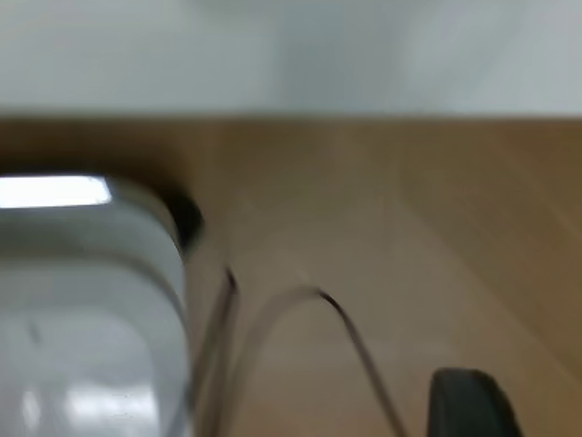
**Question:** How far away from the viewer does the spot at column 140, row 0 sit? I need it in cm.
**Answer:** Roughly 35.1 cm.

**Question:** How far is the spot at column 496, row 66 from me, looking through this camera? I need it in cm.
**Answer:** Roughly 38.0 cm.

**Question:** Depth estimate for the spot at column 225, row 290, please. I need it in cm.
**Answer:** Roughly 40.5 cm.

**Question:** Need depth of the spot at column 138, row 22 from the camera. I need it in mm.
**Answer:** Roughly 354 mm.

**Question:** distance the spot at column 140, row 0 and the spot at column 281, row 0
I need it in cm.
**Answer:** Roughly 5.5 cm.

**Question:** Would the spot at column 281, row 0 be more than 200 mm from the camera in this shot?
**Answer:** Yes.

